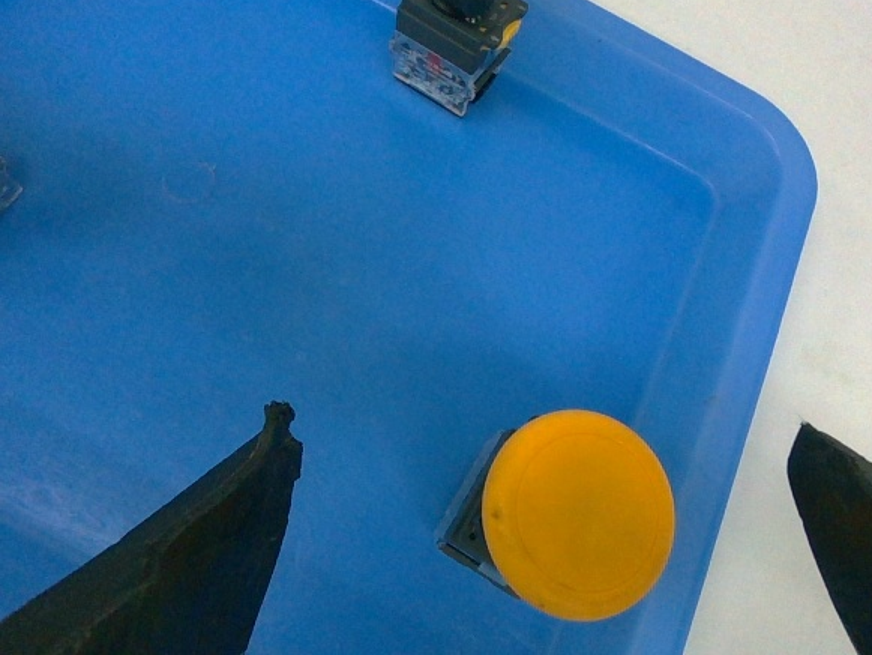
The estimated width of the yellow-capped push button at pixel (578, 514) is 3.7 cm.
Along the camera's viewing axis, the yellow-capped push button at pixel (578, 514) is 11.0 cm out.
